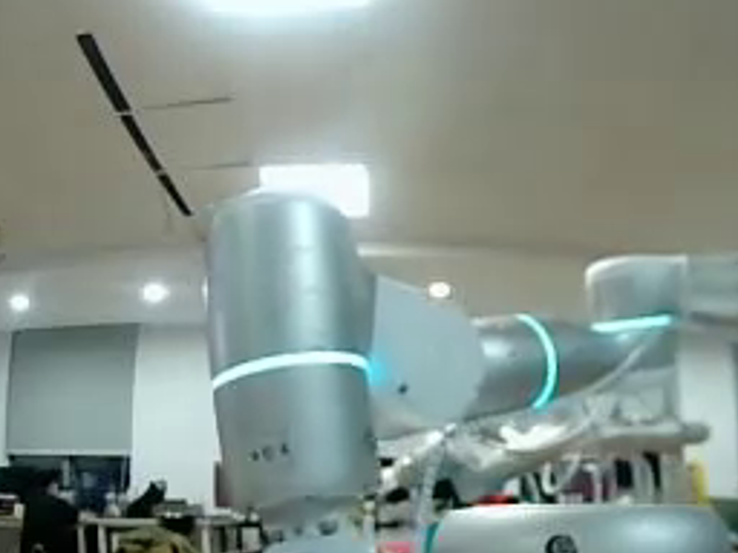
The scene depth at pixel (629, 234) is 3.7 m.
How much farther pixel (537, 257) is than pixel (652, 159) from the camera: 1.3 m.
In this image, the depth of pixel (185, 482) is roughly 4.9 m.
